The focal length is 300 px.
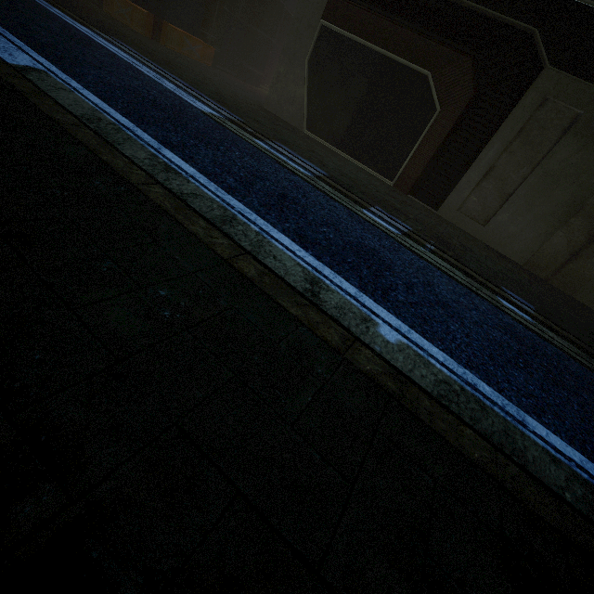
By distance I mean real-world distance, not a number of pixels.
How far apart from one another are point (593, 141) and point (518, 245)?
303cm

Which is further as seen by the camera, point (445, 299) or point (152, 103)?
point (152, 103)

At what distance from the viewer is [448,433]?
2055 millimetres

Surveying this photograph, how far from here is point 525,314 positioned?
18.1 feet

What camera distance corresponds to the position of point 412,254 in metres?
5.17

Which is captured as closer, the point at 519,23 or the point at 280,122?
the point at 519,23

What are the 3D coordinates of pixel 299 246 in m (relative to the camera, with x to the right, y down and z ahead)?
(0.03, -0.58, 3.41)

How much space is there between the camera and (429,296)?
13.0ft

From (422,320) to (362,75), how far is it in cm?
1036

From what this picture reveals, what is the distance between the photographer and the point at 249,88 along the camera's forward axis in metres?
16.0

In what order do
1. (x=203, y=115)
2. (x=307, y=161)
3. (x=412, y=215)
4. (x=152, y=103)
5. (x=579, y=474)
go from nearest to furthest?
(x=579, y=474) → (x=152, y=103) → (x=203, y=115) → (x=307, y=161) → (x=412, y=215)

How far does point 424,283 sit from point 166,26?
16.9 meters

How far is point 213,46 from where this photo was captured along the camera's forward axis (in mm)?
15500

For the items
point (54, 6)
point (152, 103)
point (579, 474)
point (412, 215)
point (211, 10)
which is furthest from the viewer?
point (211, 10)

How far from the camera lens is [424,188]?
401 inches

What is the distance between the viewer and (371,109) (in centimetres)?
1026

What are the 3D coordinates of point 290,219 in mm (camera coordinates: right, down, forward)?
(-80, -1030, 3949)

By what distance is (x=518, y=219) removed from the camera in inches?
360

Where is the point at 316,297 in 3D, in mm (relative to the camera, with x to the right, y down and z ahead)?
(177, 4, 2766)

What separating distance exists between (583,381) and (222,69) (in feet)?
68.4

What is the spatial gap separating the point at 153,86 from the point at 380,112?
7225 mm

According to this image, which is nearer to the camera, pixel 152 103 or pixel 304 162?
pixel 152 103

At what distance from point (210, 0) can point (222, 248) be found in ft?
60.3
